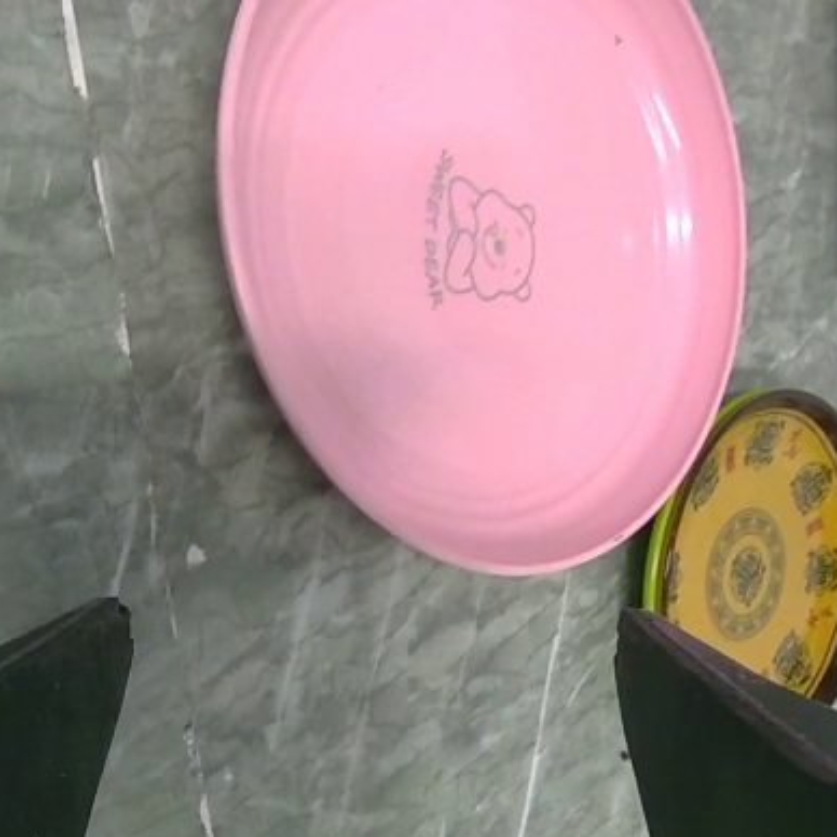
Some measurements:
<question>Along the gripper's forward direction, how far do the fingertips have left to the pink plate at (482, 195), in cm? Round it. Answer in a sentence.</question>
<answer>Ignoring sideways offset, the pink plate at (482, 195) is ahead of the fingertips along the tool axis by 16 centimeters.</answer>
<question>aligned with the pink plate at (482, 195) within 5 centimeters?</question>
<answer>Yes</answer>
